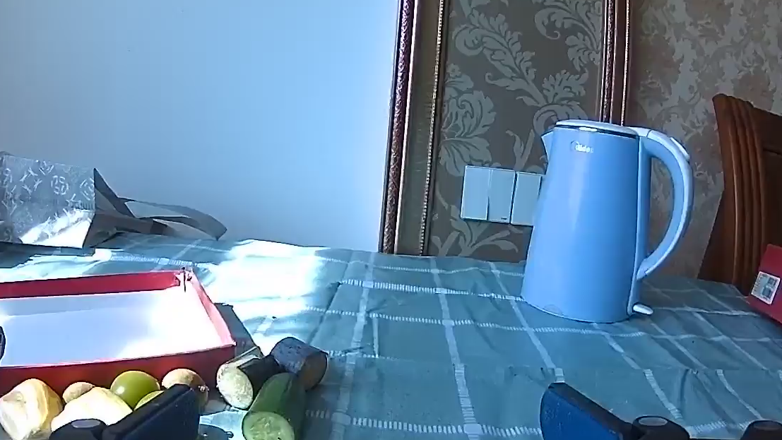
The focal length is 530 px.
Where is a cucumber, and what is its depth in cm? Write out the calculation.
Location: (271, 425)
Endpoints: (253, 402), (300, 428)
Size in pixels = √((300 − 253)² + (428 − 402)²) = 54 px
Actual size ≈ 3.2 cm
Depth = focal length × actual size / size in pixels = 530 × 3.2 / 54 = 31.4 cm
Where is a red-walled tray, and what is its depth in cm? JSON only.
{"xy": [102, 326], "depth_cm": 44.3}
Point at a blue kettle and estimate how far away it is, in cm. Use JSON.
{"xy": [585, 265], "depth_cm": 58.0}
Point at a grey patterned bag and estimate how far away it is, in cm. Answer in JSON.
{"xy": [40, 202], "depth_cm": 66.1}
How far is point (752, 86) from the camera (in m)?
0.86
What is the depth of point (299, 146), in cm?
93.8
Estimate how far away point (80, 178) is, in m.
0.66
